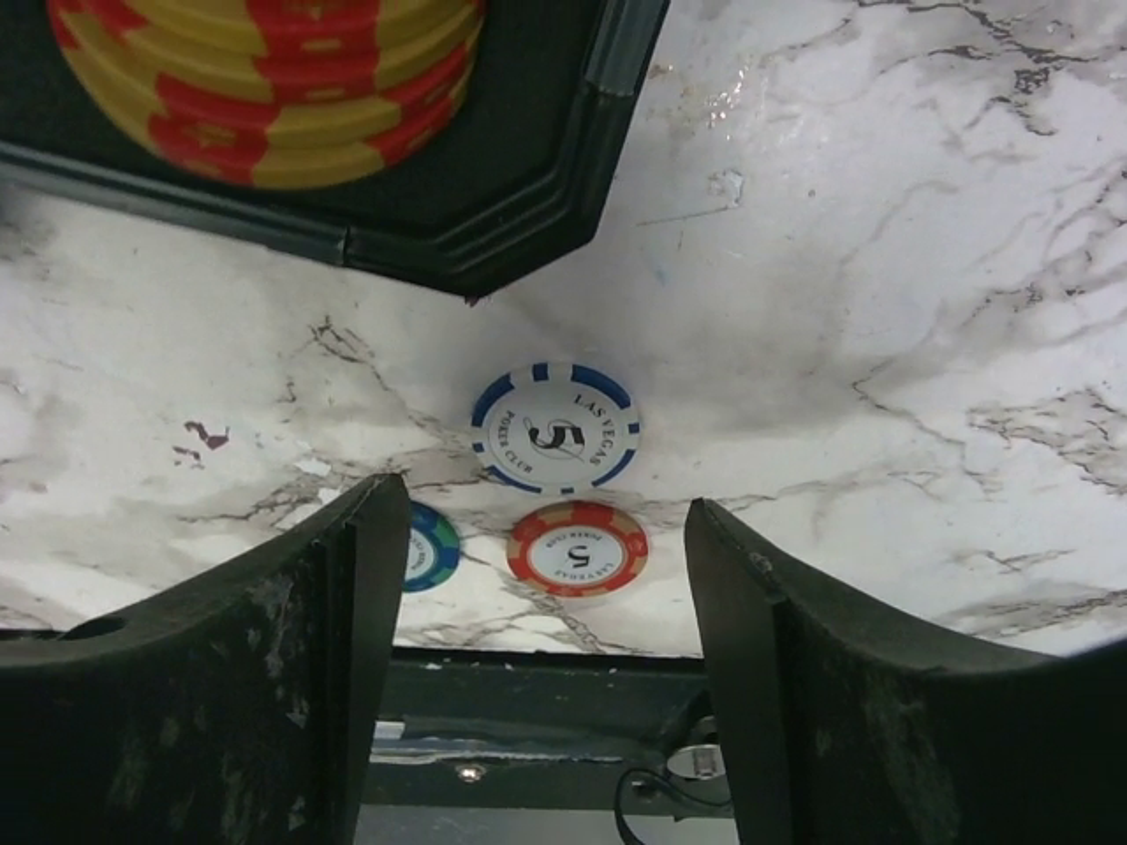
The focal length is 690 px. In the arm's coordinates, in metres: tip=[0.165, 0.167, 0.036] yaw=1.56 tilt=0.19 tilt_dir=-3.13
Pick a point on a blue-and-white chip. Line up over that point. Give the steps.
Blue-and-white chip: pixel (557, 426)
Spot straight below the gripper: (545, 445)
Gap right in the picture: about 0.003 m
Gap up in the picture: about 0.006 m
Picture right, in the arm's axes = (cos(yaw), sin(yaw)) = (cos(1.56), sin(1.56)) = (0.011, 1.000)
Picture up, in the arm's axes = (-sin(yaw), cos(yaw)) = (-1.000, 0.011)
Move = gap right * picture right + gap up * picture up = 0.003 * (0.011, 1.000) + 0.006 * (-1.000, 0.011) = (-0.006, 0.003) m
Target = tip + move = (0.165, 0.167) + (-0.006, 0.003) = (0.159, 0.170) m
Length of the move = sqrt((-0.006)^2 + 0.003^2) = 0.007 m
Lined up already (within 0.02 m)? 0.007 < 0.02, so yes
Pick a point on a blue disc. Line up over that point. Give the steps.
Blue disc: pixel (435, 546)
Spot straight below the gripper: (545, 445)
Gap right in the picture: about -0.032 m
Gap up in the picture: about -0.036 m
Picture right, in the arm's axes = (cos(yaw), sin(yaw)) = (cos(1.56), sin(1.56)) = (0.011, 1.000)
Picture up, in the arm's axes = (-sin(yaw), cos(yaw)) = (-1.000, 0.011)
Move = gap right * picture right + gap up * picture up = -0.032 * (0.011, 1.000) + (-0.036) * (-1.000, 0.011) = (0.036, -0.032) m
Target = tip + move = (0.165, 0.167) + (0.036, -0.032) = (0.201, 0.135) m
Length of the move = sqrt(0.036^2 + (-0.032)^2) = 0.048 m
Lined up already (within 0.02 m)? 0.048 >= 0.02, so no
